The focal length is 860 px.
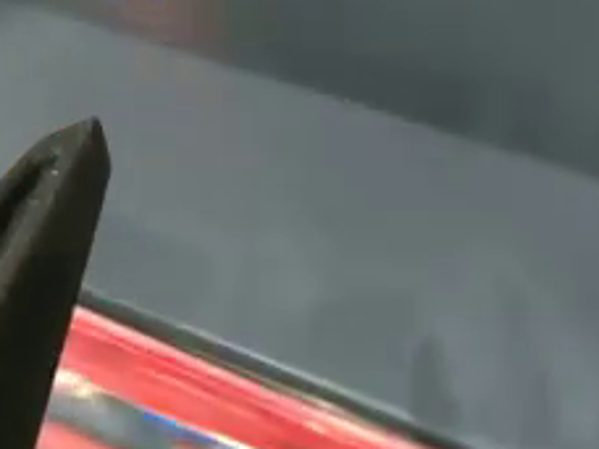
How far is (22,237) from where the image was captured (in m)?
0.097

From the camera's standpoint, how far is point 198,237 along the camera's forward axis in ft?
1.296

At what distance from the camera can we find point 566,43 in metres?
0.420

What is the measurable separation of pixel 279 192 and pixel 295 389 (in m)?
0.093

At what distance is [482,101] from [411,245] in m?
0.086

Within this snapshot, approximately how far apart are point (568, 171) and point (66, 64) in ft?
0.845

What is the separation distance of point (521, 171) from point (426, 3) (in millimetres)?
113

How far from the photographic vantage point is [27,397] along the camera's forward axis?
0.321 feet

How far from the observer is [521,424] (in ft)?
1.099

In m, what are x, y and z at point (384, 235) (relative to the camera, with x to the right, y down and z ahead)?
(0.038, 0.004, 0.383)

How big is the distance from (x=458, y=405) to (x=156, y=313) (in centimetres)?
13.4

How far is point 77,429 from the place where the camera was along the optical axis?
0.757 metres

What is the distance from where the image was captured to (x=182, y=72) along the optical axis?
0.440m

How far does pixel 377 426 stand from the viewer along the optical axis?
1.137 ft

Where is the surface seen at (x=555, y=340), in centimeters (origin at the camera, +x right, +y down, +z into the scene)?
(10.5, 4.7, 34.9)

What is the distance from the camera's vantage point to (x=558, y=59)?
0.416m

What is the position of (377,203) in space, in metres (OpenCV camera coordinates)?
(0.035, -0.011, 0.391)

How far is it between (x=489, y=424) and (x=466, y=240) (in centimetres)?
8.2
